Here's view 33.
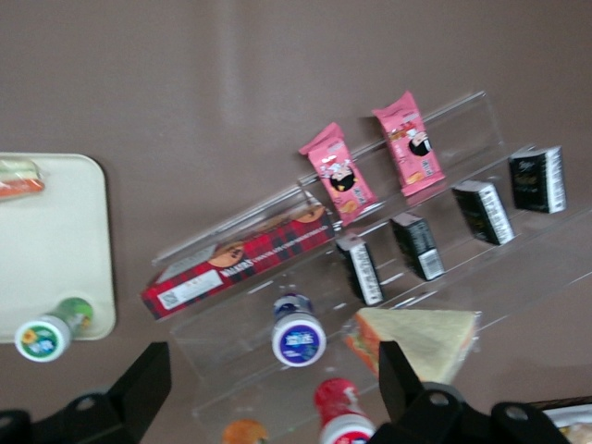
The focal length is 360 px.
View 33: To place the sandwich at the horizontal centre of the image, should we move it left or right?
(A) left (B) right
A
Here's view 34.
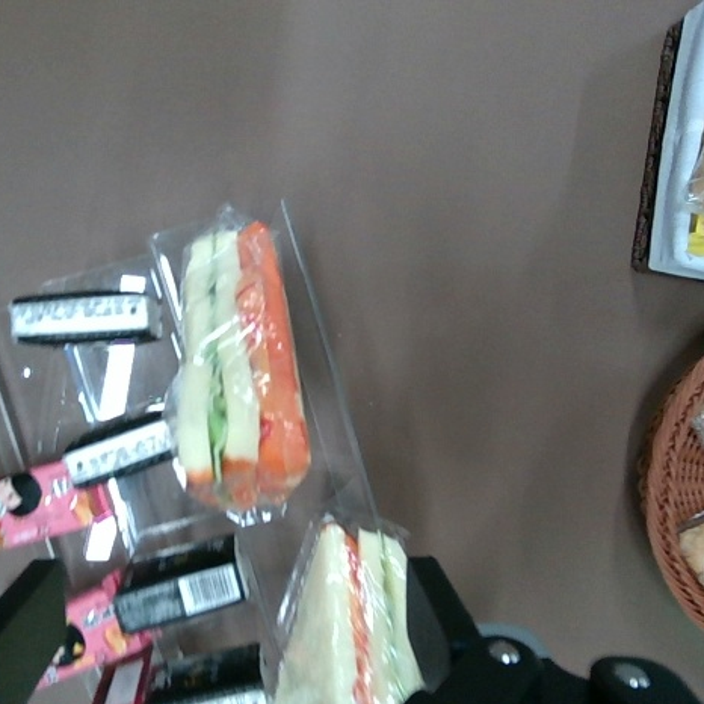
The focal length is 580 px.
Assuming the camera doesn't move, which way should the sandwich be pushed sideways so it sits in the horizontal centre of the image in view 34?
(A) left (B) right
B
